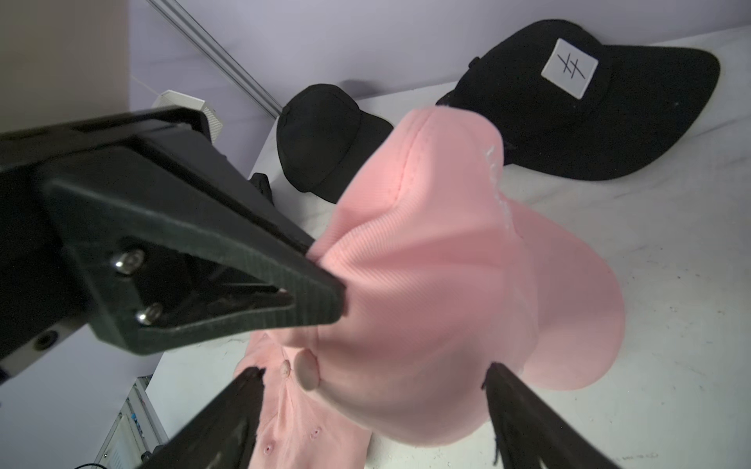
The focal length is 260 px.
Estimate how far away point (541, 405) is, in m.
0.072
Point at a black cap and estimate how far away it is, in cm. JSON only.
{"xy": [329, 135], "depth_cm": 46.2}
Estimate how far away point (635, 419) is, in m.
0.207
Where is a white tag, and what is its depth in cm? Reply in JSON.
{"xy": [569, 67], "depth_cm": 28.4}
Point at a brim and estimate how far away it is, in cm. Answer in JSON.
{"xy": [663, 80], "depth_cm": 26.0}
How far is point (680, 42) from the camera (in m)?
0.290
